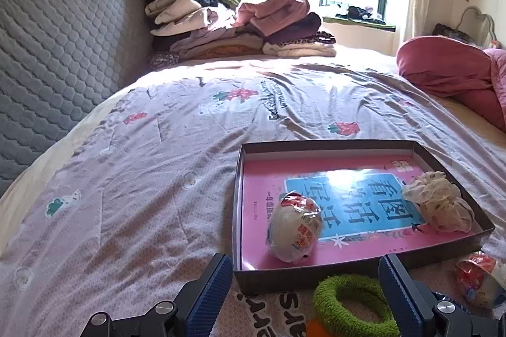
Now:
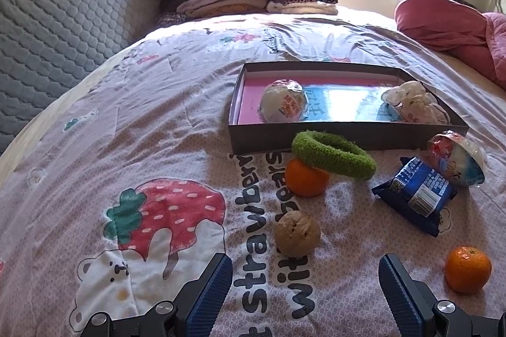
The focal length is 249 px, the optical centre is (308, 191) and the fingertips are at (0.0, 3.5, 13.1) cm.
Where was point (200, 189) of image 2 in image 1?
out of view
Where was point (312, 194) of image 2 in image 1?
out of view
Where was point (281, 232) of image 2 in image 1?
out of view
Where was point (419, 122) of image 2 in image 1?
[444, 228]
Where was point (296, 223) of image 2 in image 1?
out of view
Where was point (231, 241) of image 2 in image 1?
out of view
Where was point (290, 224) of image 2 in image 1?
out of view
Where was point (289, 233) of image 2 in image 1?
out of view
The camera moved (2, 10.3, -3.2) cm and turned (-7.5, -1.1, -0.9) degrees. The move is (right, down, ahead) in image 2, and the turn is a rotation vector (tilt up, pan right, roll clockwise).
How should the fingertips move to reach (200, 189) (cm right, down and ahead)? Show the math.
Same point in image 1: out of view, so can't triangulate
Estimated depth ≈ 20.8 cm
Right of the camera ≈ -9.6 cm
Down from the camera ≈ -0.2 cm
Offset = (right, down, depth) − fingertips = (-9.6, -0.2, 20.8) − (0.0, 3.5, 13.1) = (-9.6, -3.7, 7.7) cm
Would the fingertips close on that exact spot? no
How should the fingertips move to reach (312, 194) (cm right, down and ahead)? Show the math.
Same point in image 1: out of view, so can't triangulate
Estimated depth ≈ 20.9 cm
Right of the camera = (x − centre x) × depth / focal length = (312 − 308) × 20.9 / 249 = 0.3 cm
Down from the camera = (y − centre y) × depth / focal length = (194 − 191) × 20.9 / 249 = 0.3 cm
Offset = (right, down, depth) − fingertips = (0.3, 0.3, 20.9) − (0.0, 3.5, 13.1) = (0.3, -3.2, 7.8) cm
Would the fingertips close on that exact spot? no
